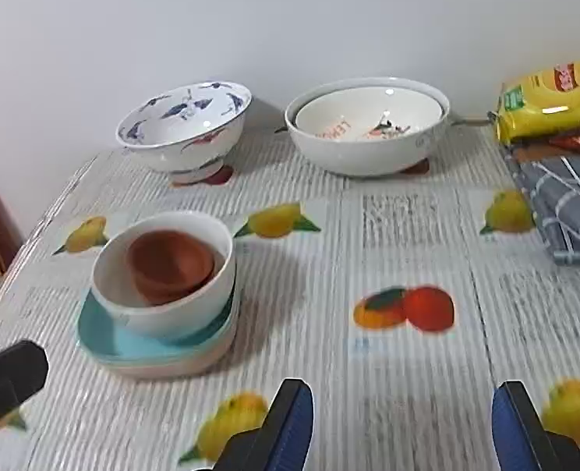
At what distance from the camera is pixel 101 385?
0.379 m

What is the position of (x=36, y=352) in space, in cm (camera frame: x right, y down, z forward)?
(-9.2, 3.8, 15.0)

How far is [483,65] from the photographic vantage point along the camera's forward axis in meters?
0.597

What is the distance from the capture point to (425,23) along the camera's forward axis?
1.898ft

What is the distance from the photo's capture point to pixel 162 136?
652 mm

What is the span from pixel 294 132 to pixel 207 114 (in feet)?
0.635

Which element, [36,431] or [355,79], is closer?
[36,431]

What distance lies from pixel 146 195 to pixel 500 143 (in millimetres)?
457

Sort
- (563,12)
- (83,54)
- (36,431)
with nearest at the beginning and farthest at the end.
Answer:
(36,431), (563,12), (83,54)

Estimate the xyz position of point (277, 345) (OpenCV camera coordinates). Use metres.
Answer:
(-0.011, 0.087, 0.381)

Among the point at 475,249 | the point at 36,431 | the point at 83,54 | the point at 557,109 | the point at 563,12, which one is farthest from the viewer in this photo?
the point at 83,54

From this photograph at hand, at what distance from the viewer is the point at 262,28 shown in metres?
0.615

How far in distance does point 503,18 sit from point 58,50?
0.655 metres

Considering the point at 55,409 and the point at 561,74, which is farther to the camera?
the point at 561,74

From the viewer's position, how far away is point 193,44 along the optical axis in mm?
636

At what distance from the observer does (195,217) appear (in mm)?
415

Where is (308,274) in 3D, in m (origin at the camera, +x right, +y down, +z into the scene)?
(0.017, 0.035, 0.438)

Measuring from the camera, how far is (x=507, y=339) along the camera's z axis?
1.121 ft

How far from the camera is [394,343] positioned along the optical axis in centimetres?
36.2

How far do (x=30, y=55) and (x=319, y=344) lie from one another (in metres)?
0.659

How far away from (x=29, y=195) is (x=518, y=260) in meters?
0.835

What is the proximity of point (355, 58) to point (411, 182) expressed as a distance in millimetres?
214

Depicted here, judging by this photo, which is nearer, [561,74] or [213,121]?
[561,74]
